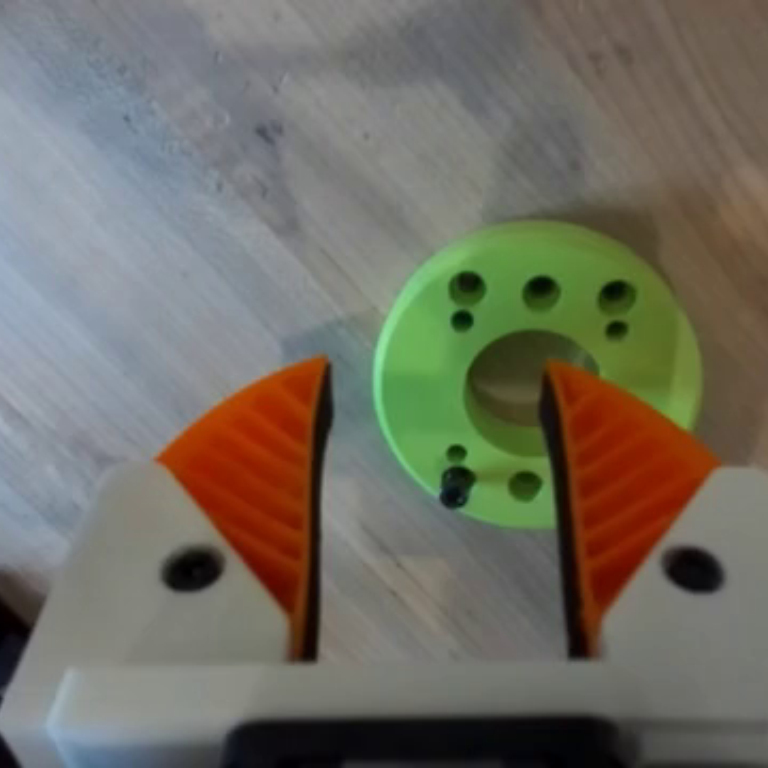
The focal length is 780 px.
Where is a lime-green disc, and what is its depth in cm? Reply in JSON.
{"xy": [534, 291], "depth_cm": 21.1}
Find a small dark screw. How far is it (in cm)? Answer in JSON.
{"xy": [459, 478], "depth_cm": 22.8}
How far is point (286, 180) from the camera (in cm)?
22.4
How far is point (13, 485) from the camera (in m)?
0.277
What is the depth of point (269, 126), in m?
0.220
